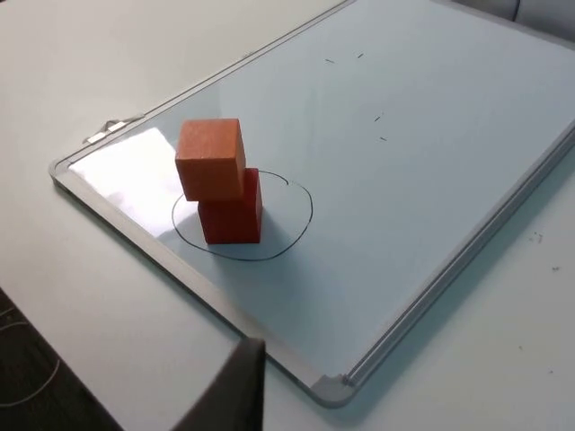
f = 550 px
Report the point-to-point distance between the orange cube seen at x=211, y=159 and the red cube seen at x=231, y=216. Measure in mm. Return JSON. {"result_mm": 65}
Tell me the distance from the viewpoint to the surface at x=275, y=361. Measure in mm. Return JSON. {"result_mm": 429}
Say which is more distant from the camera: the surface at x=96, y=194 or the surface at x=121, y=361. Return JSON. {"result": "surface at x=96, y=194"}
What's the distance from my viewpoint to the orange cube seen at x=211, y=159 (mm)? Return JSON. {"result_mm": 433}
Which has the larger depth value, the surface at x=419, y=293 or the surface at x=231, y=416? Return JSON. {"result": "surface at x=419, y=293"}
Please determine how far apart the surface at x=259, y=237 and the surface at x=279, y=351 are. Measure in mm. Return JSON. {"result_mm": 114}
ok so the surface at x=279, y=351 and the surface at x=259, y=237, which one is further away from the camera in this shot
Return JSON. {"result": "surface at x=259, y=237"}
